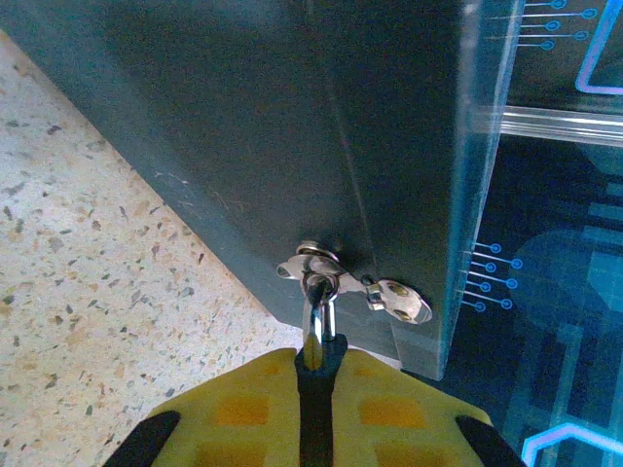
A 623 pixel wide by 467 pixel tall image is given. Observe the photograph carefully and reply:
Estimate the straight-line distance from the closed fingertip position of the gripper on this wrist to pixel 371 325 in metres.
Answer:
0.033

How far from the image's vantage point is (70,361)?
94 millimetres

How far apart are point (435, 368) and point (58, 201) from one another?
0.125 m

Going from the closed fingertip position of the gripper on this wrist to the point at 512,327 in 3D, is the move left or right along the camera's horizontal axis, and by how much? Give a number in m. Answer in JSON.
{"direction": "right", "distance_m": 0.335}

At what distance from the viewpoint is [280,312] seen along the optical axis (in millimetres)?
157

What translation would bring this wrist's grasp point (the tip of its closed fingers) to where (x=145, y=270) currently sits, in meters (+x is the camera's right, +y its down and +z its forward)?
(-0.049, -0.023, 0.016)

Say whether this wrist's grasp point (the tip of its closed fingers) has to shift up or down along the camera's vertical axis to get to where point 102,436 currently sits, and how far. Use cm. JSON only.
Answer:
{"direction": "down", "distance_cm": 2.5}

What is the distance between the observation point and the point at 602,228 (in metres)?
0.629

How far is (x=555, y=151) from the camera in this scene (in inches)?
27.31

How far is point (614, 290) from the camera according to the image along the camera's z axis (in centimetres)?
59.5

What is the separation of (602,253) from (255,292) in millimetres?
687

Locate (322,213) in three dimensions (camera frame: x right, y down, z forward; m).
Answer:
(0.002, -0.004, 0.070)

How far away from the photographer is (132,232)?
0.102m

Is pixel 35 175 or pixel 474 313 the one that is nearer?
pixel 35 175

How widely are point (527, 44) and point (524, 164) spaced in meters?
0.219

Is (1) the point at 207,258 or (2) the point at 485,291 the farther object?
(2) the point at 485,291

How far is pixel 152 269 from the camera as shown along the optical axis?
11.1 cm

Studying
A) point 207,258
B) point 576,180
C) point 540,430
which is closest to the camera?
point 207,258

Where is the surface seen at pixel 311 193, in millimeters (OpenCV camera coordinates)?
(0, -7, 66)

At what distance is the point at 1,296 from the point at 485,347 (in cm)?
68.4

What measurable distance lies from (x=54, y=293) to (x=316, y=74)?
0.264 feet

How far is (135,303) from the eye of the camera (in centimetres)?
10.8

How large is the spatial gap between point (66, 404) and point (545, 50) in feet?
2.351

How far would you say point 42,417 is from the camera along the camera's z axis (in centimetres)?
9.1

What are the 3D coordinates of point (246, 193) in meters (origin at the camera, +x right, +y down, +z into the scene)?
(-0.013, -0.008, 0.077)

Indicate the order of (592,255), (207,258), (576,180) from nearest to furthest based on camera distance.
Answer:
(207,258)
(592,255)
(576,180)

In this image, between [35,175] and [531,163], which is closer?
[35,175]
